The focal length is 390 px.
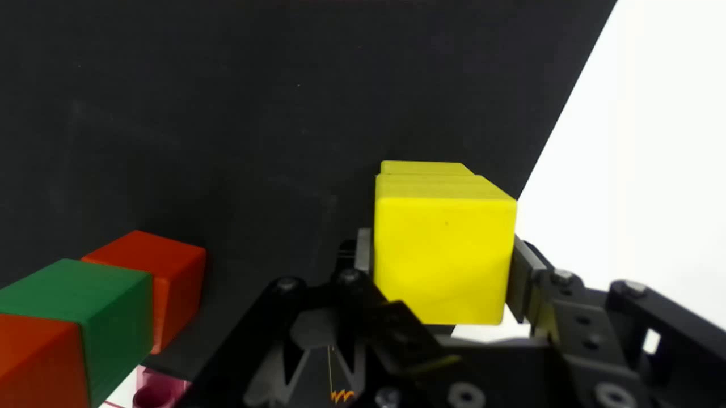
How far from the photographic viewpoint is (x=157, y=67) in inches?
9.10

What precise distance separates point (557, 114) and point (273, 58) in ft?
0.55

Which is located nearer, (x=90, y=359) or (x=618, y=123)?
(x=90, y=359)

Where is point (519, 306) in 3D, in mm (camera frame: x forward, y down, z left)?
(140, 37, -58)

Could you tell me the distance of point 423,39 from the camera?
0.22m

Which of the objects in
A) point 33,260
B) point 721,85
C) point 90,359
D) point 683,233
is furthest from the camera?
point 33,260

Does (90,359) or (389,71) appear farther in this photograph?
(389,71)

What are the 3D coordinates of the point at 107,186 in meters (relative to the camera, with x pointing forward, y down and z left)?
(0.252, -0.011, 0.162)

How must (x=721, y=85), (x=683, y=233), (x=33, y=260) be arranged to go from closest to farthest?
1. (x=721, y=85)
2. (x=683, y=233)
3. (x=33, y=260)

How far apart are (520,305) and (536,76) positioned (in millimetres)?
142

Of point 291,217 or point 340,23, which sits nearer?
point 340,23

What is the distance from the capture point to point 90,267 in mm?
203

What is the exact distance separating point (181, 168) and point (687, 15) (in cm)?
30.0

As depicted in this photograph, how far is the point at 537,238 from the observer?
245 mm

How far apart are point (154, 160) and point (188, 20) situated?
3.42 inches

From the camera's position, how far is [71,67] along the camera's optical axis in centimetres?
23.4

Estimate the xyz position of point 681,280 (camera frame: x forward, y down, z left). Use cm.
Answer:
(24.6, 4.9, -20.5)

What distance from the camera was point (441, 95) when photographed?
22.5 cm

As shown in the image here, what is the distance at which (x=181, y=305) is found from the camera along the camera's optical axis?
0.24 metres

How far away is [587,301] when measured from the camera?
0.11m

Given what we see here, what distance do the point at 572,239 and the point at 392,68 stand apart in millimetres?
154

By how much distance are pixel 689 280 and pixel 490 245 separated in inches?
7.59

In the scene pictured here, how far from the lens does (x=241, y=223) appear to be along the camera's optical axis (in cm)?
25.3
